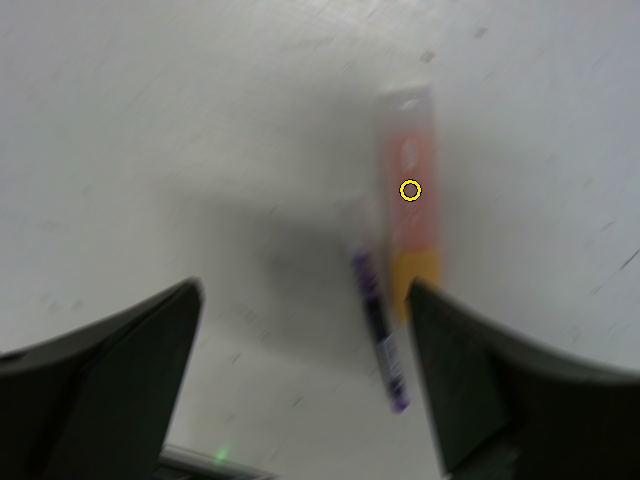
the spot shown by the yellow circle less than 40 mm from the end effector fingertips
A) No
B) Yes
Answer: A
